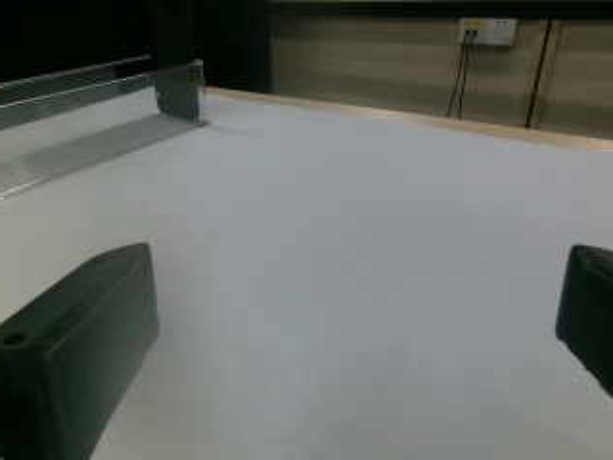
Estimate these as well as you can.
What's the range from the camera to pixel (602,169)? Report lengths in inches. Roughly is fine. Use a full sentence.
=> Seen from the camera, pixel (602,169) lies at a depth of 13 inches.
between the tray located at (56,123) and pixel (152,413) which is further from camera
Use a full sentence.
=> Of the tray located at (56,123) and pixel (152,413), the camera is farther from the tray located at (56,123).
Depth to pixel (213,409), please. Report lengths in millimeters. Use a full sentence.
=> Pixel (213,409) sits 177 millimeters from the camera.
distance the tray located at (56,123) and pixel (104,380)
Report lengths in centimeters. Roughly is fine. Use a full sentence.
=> In the real scene, the tray located at (56,123) and pixel (104,380) are separated by 38 centimeters, point to point.
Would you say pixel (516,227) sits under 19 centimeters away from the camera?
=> nope
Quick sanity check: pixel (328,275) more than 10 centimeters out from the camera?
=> yep
